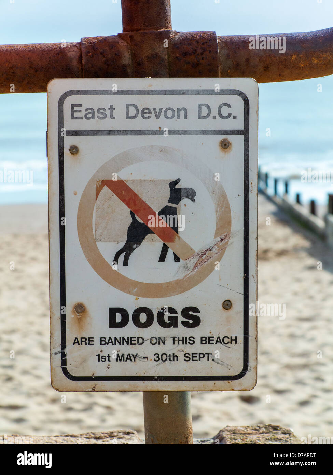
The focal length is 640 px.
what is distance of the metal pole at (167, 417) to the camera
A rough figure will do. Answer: 25 in
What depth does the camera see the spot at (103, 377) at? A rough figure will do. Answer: 24 in
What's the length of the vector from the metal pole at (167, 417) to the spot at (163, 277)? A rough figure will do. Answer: 6 in
